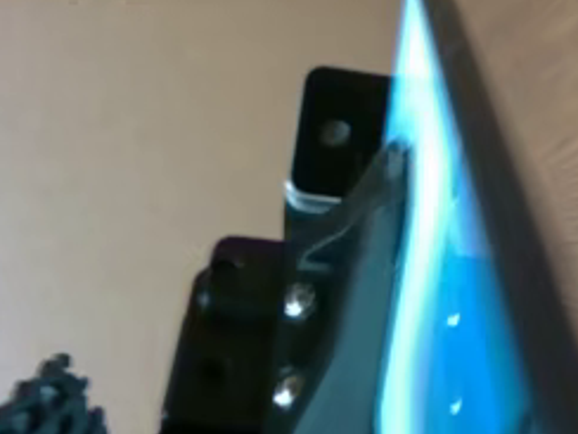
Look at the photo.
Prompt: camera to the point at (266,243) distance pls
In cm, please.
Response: 20.9cm

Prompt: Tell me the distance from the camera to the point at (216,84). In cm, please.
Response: 93.4cm

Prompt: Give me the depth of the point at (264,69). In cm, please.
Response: 93.7cm

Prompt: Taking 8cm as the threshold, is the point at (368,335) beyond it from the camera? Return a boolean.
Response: True

